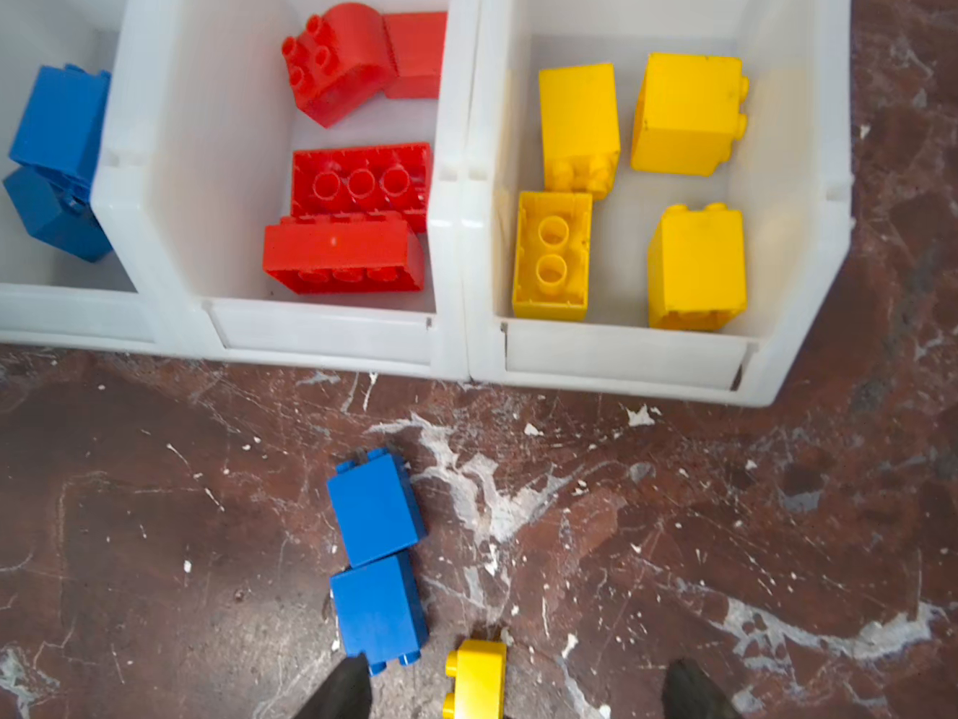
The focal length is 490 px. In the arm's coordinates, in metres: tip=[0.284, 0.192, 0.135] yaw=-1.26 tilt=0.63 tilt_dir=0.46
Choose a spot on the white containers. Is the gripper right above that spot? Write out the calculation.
White containers: at (323, 328)
Spot straight below the gripper: (536, 565)
Error right in the image ≈ -0.083 m
Error up in the image ≈ 0.093 m
Image right, in the arm's axes = (cos(yaw), sin(yaw)) = (cos(-1.26), sin(-1.26)) = (0.306, -0.952)
Image up, in the arm's axes = (-sin(yaw), cos(yaw)) = (0.952, 0.306)
Move = error right × image right + error up × image up = -0.083 × (0.306, -0.952) + 0.093 × (0.952, 0.306) = (0.063, 0.107) m
New position = tip + move = (0.284, 0.192) + (0.063, 0.107) = (0.347, 0.299) m
Length of the move = √(0.063² + 0.107²) = 0.124 m
Lined up (within 0.02 m)? 0.124 ≥ 0.02, so no
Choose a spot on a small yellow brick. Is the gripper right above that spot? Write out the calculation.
Small yellow brick: at (476, 689)
Spot straight below the gripper: (536, 565)
Error right in the image ≈ -0.025 m
Error up in the image ≈ -0.044 m
Image right, in the arm's axes = (cos(yaw), sin(yaw)) = (cos(-1.26), sin(-1.26)) = (0.306, -0.952)
Image up, in the arm's axes = (-sin(yaw), cos(yaw)) = (0.952, 0.306)
Move = error right × image right + error up × image up = -0.025 × (0.306, -0.952) + (-0.044) × (0.952, 0.306) = (-0.050, 0.010) m
New position = tip + move = (0.284, 0.192) + (-0.050, 0.010) = (0.234, 0.202) m
Length of the move = √((-0.050)² + 0.010²) = 0.051 m
Lined up (within 0.02 m)? 0.051 ≥ 0.02, so no
